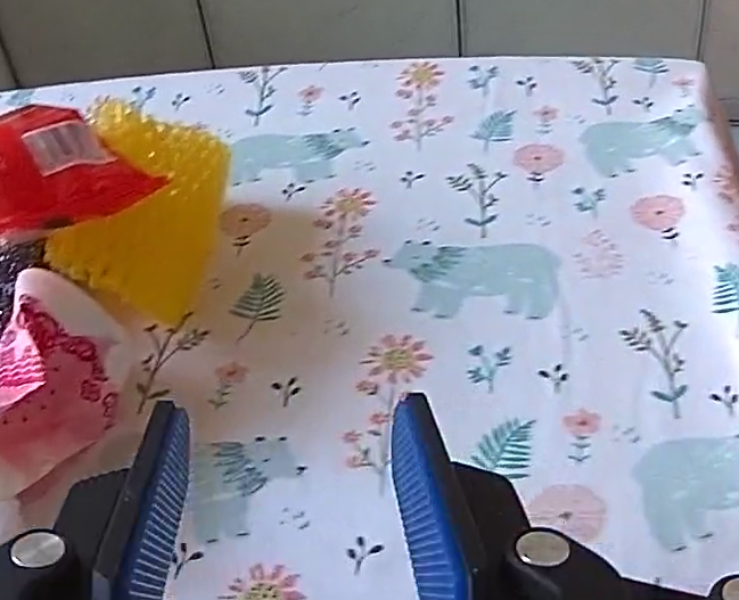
Prompt: Now find how far the spot at (700, 347) is from the spot at (518, 363). Measure in m.
Response: 0.066 m.

Prompt: Is the spot at (136, 62) less than 0.5 m out from the lens? Reply YES or NO.
Response: NO.

Prompt: From the camera, how far is the spot at (162, 129) in m?
Response: 0.253 m.

Prompt: Give me the range from the camera to the spot at (410, 367). Measure in m.
Response: 0.236 m.

Prompt: Please report the distance between the lens and the spot at (449, 222). Measure in m.
Response: 0.282 m.

